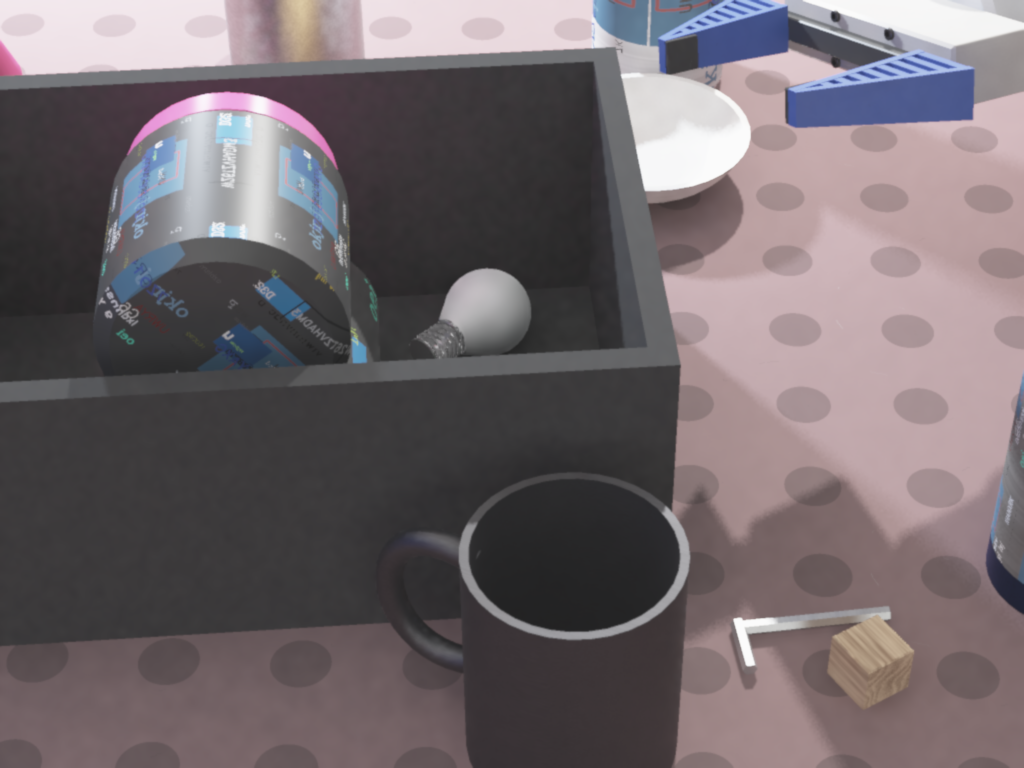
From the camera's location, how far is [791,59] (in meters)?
1.059

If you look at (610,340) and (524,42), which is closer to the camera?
(610,340)

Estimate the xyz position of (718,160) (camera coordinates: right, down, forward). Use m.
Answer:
(0.098, -0.106, 0.977)

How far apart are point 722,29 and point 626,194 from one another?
9.4cm

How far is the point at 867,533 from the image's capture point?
80.4cm

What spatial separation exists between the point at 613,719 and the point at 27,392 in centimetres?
22.3

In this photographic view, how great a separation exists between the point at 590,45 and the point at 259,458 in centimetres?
43.1

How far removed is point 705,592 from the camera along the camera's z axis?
782 mm

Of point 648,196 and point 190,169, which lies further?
point 648,196

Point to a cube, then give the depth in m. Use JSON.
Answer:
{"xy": [870, 661], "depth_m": 0.728}

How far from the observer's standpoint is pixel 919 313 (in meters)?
0.905

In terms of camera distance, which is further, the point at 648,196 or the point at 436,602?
the point at 648,196

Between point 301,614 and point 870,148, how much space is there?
39.7cm

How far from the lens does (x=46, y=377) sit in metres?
0.874

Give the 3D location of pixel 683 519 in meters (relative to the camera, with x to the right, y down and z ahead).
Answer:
(0.067, 0.053, 0.811)

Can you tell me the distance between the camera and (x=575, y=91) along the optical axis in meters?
0.848

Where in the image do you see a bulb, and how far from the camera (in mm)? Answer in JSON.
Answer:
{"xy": [477, 318], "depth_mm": 856}

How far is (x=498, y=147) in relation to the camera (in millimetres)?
864

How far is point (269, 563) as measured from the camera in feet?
2.448
